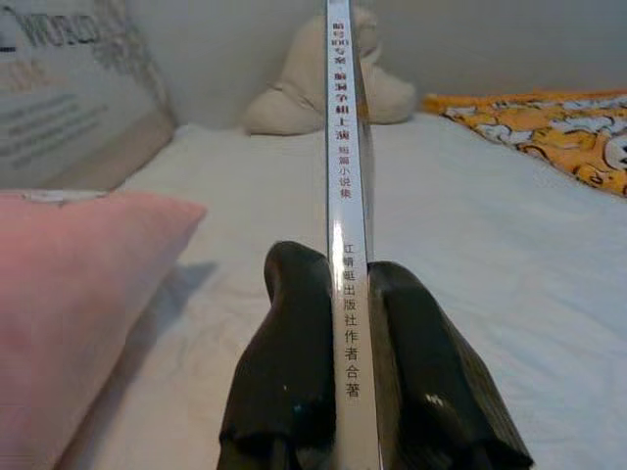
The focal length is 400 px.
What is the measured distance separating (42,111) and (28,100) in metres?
0.03

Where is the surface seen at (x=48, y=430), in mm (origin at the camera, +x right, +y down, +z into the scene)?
(-144, 105, 213)

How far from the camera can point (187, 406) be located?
11.61 inches

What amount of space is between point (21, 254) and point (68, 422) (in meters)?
0.11

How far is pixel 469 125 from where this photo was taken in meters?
0.99

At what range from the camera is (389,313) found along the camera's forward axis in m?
0.07

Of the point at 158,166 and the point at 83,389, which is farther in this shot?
the point at 158,166

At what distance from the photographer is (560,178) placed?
2.175 ft

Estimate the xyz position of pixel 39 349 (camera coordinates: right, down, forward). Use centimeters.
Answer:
(-15.0, 6.2, 21.5)

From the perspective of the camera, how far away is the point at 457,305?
39.1 cm

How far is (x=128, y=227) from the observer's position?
320mm

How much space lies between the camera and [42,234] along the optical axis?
270 millimetres

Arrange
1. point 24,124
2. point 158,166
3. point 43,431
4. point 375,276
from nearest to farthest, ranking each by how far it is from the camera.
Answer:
point 375,276 → point 43,431 → point 24,124 → point 158,166

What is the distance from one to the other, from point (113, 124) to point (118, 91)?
113 millimetres

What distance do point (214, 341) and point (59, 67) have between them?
26.35 inches

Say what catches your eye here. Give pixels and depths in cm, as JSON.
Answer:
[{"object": "printed cushion", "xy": [68, 88], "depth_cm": 73.8}]

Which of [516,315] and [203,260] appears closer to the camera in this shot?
[516,315]

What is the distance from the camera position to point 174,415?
288 mm
